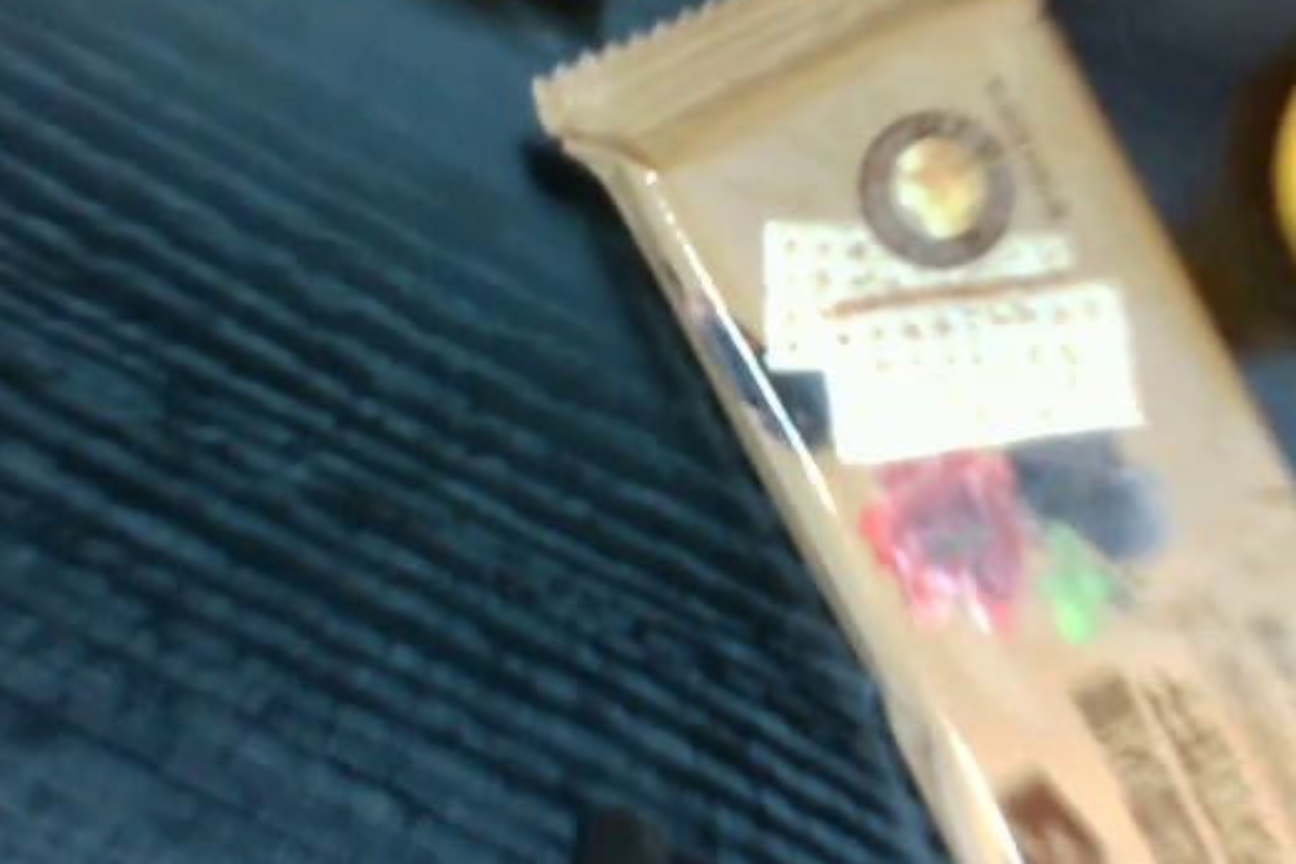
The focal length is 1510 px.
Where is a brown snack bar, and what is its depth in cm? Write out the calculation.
Position in the image: (860, 161)
Edges: (822, 583), (1247, 394)
Size in the image = √((1247 - 822)² + (583 - 394)²) = 465 px
Real size ≈ 5.5 cm
Distance = focal length × real size / size in the image = 1510 × 5.5 / 465 = 17.9 cm
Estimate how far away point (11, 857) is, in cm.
17.7
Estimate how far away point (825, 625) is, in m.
0.186
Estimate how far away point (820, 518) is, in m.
0.171
